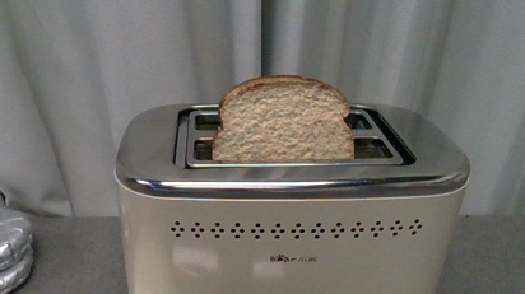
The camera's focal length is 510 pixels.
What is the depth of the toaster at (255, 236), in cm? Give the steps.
Physical size ≈ 23.1 cm
Endpoints: (122, 236), (451, 236)
Size in pixels = 451 - 122 = 329 px
Depth = focal length × physical size / size in pixels = 510 × 23.1 / 329 = 35.8 cm
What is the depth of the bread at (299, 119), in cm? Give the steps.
Physical size ≈ 8.5 cm
Endpoints: (221, 119), (344, 119)
Size in pixels = 344 - 221 = 123 px
Depth = focal length × physical size / size in pixels = 510 × 8.5 / 123 = 35.2 cm
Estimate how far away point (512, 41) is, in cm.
52.4
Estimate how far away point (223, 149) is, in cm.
35.2
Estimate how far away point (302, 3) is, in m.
0.510
